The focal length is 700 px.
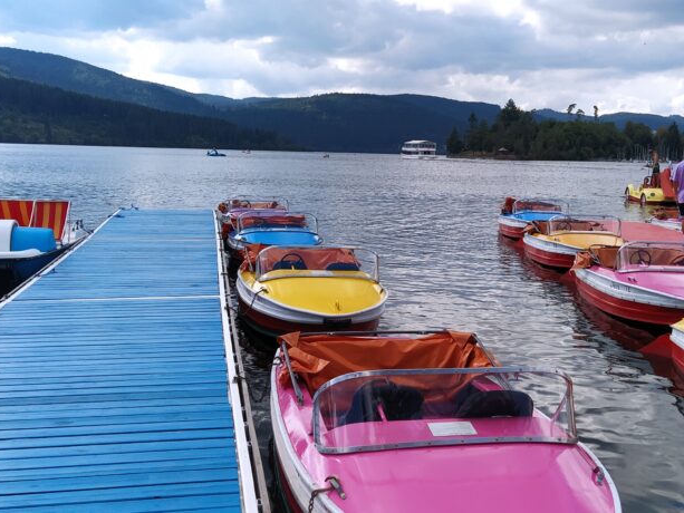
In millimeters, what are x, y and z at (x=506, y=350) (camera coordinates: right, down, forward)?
(3358, 1931, 14062)

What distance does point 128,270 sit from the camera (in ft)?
58.3

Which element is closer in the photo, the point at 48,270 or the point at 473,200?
the point at 48,270

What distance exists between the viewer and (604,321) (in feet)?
52.6

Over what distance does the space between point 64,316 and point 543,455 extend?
9.89 meters

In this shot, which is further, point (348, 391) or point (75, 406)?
point (75, 406)

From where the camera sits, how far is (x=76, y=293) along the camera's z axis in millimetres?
15122

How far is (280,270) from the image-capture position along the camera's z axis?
14.6 metres

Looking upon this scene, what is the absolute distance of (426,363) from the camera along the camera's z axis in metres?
8.94

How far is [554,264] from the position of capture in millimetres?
22728

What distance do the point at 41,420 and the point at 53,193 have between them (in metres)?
51.8

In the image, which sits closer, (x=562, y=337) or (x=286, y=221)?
(x=562, y=337)

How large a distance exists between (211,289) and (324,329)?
3615mm

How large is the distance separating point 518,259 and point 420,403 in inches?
819

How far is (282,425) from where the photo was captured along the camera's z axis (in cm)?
714

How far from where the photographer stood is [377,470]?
18.6ft

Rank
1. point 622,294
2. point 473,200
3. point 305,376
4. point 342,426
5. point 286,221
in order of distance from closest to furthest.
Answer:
point 342,426
point 305,376
point 622,294
point 286,221
point 473,200

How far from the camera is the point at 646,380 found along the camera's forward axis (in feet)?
39.1

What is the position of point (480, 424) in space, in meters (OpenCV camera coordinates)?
(1.27, 1.54, 6.31)

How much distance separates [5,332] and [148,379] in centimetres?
376

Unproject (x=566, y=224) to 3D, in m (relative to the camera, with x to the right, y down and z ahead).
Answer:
(7.96, -1.13, 24.16)

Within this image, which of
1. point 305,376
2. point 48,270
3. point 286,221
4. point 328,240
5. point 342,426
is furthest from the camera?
point 328,240

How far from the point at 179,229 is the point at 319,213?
20.1 m
